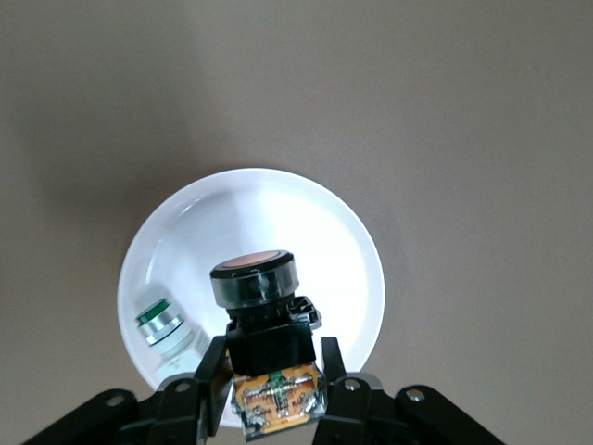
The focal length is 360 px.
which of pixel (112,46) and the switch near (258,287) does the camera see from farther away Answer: pixel (112,46)
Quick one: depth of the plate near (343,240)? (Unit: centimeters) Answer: about 26 centimeters
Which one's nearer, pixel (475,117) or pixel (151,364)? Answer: pixel (151,364)
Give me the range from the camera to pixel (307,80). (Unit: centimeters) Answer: about 25 centimeters
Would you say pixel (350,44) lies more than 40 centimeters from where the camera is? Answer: nope
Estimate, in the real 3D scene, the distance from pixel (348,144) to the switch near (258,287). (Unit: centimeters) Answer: about 17 centimeters
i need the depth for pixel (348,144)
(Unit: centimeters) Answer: about 26 centimeters
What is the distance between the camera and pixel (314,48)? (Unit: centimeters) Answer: about 25 centimeters
